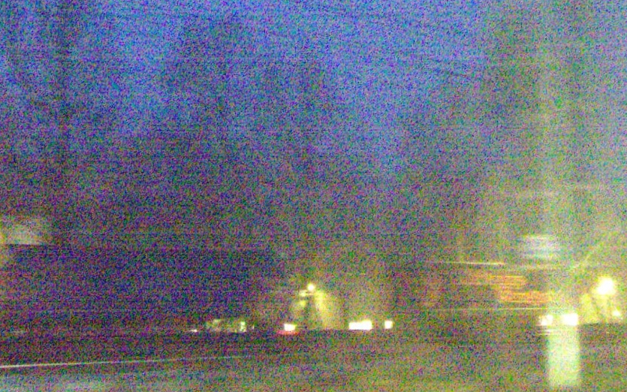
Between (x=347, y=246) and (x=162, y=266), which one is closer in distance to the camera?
(x=162, y=266)

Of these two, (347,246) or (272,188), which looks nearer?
(272,188)

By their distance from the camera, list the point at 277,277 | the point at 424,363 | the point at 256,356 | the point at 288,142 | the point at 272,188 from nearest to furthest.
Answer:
the point at 424,363 < the point at 256,356 < the point at 277,277 < the point at 272,188 < the point at 288,142

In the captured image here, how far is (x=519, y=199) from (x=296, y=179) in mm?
33532

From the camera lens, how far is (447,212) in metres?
54.9

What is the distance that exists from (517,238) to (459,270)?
103 ft

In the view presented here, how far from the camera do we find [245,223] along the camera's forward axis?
4479 cm

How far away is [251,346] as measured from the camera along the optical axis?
35.8ft

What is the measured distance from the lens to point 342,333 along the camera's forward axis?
10.7 m

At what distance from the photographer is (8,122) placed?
37694 mm

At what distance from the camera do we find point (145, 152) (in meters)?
42.7

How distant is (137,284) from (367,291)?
49.6ft

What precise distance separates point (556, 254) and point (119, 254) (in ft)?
75.8

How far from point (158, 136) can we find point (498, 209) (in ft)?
113

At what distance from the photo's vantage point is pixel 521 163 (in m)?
10.6

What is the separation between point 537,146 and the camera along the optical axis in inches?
410

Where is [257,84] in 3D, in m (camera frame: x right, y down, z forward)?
(-0.12, -0.22, 1.56)

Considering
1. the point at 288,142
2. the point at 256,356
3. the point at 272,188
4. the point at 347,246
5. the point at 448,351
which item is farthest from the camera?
the point at 347,246

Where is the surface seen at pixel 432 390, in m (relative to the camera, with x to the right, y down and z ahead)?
(1.43, 2.26, 8.88)

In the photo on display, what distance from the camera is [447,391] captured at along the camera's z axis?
870cm

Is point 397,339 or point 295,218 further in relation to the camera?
point 295,218

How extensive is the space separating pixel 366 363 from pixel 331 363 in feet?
2.25

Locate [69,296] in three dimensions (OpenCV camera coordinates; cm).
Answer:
(-970, 379, 2846)
